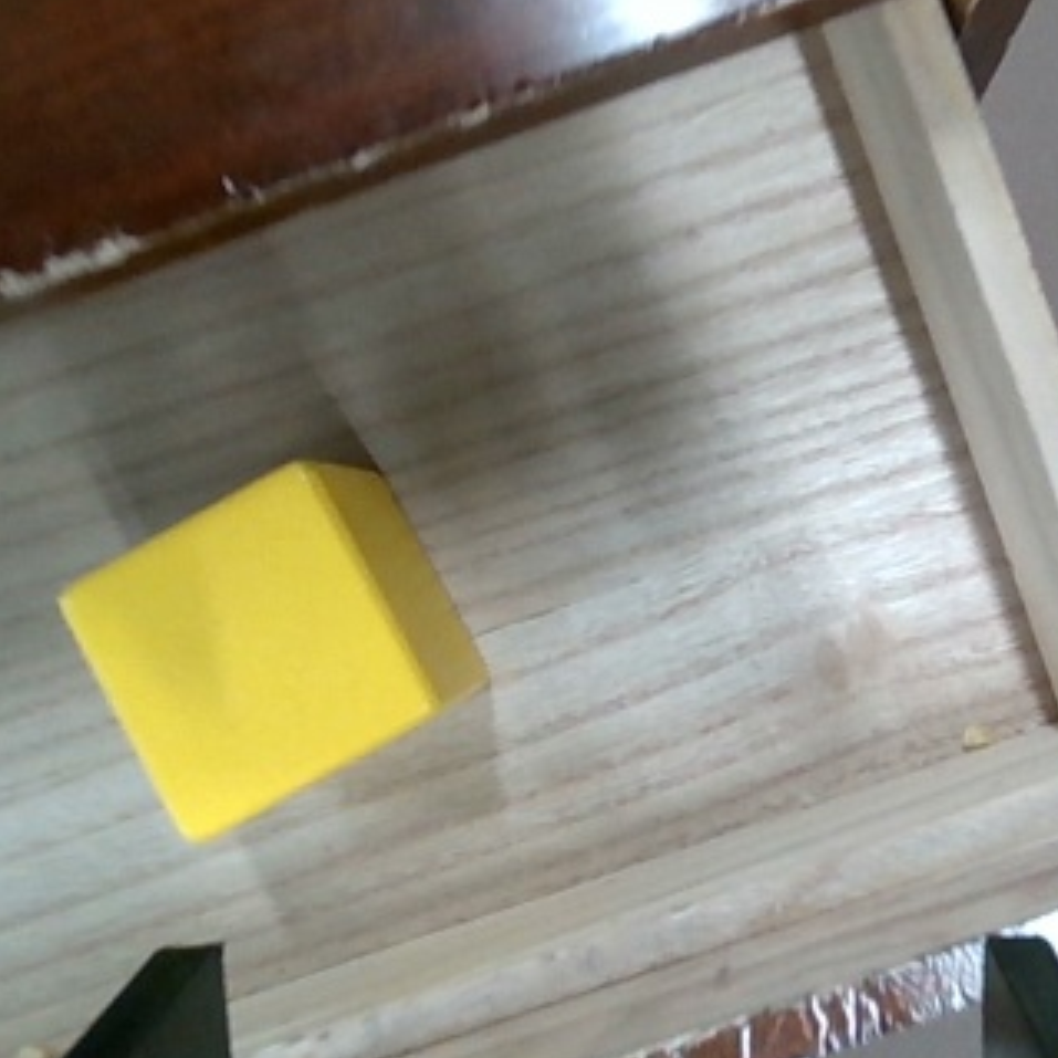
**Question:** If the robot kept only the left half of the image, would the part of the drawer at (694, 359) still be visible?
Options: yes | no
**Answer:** no

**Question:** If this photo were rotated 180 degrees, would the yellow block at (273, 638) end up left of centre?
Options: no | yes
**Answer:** no

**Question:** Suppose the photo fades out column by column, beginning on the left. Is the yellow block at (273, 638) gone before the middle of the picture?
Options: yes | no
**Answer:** yes

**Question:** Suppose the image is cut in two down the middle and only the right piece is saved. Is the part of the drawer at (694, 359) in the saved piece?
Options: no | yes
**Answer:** yes

